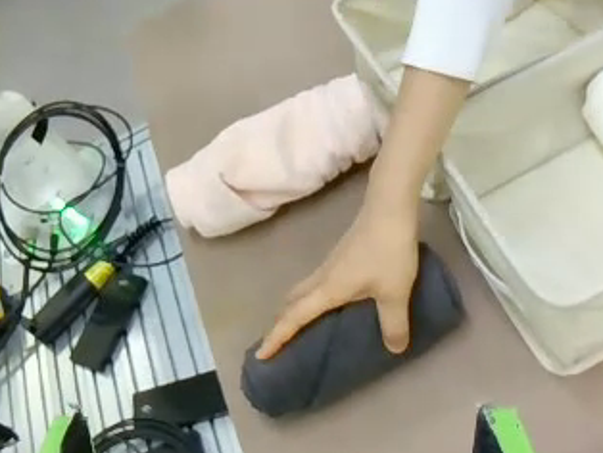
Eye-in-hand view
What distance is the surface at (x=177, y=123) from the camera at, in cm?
Close to 92.4 cm.
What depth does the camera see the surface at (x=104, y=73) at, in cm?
Somewhere near 259.5 cm.
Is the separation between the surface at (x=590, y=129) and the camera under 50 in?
yes
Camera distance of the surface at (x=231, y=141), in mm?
Close to 740 mm.
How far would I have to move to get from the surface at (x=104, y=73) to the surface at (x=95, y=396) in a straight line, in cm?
About 194.2 cm apart.
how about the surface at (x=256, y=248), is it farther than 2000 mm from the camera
no
